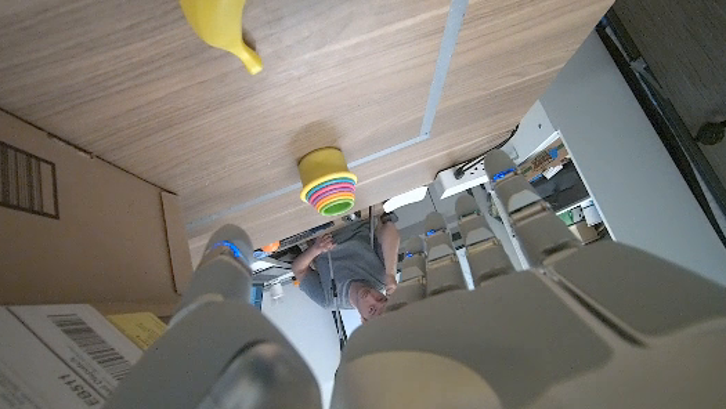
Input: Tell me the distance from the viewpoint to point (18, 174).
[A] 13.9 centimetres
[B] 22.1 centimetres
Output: B
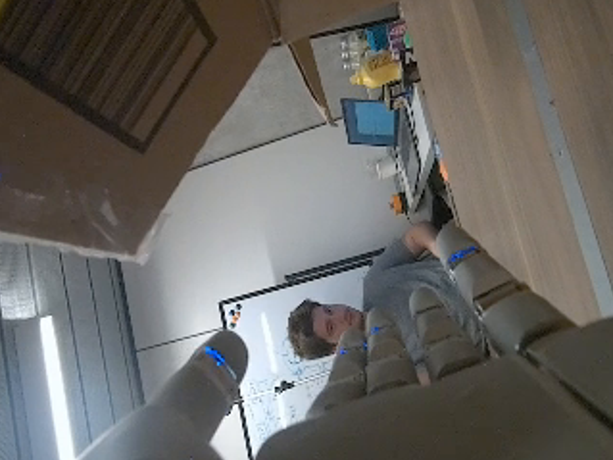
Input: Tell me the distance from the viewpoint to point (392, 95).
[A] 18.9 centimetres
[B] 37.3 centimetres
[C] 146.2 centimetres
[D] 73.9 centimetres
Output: C
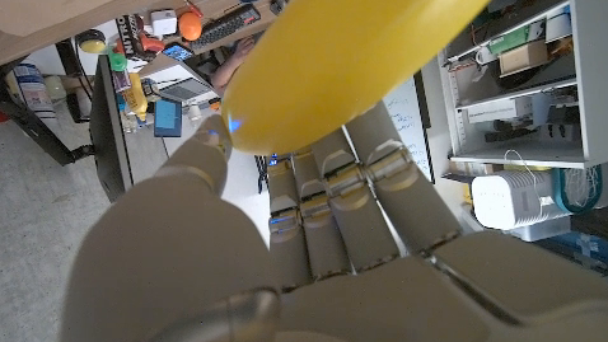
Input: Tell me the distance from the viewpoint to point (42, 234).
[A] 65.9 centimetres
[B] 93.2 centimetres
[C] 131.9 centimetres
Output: B
